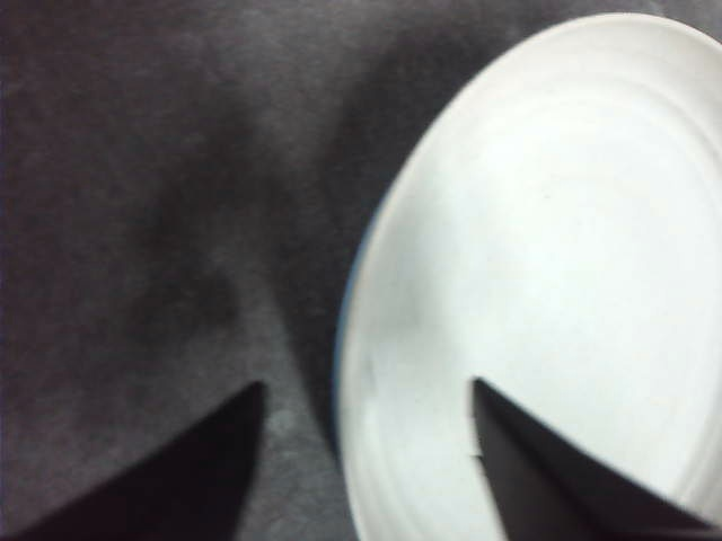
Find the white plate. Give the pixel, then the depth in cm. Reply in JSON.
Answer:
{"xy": [543, 282], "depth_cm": 14.9}

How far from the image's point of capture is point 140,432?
139 mm

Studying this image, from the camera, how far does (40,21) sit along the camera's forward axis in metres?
0.133

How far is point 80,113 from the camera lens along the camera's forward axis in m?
0.136

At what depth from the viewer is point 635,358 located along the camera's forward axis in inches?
6.81

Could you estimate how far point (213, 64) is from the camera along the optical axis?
0.147 m

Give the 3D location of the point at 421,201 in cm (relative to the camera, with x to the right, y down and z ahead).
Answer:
(1.3, -1.7, 12.7)

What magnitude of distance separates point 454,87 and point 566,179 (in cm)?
5.1

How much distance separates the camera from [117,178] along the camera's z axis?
0.138 meters

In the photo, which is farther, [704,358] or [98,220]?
[704,358]

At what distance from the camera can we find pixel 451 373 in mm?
135

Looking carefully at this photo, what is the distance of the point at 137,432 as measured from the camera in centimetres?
13.9

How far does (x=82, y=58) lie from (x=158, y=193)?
4.0 centimetres

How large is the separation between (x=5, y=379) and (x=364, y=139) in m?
0.118

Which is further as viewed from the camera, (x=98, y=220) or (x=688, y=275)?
(x=688, y=275)

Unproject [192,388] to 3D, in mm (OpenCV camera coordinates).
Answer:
(-50, 33, 144)

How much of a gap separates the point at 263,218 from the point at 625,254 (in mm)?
115

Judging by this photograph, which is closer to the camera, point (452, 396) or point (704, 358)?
point (452, 396)
